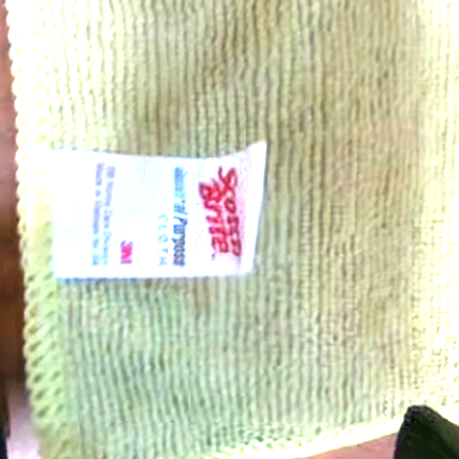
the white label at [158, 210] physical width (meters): 0.020
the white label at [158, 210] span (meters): 0.035
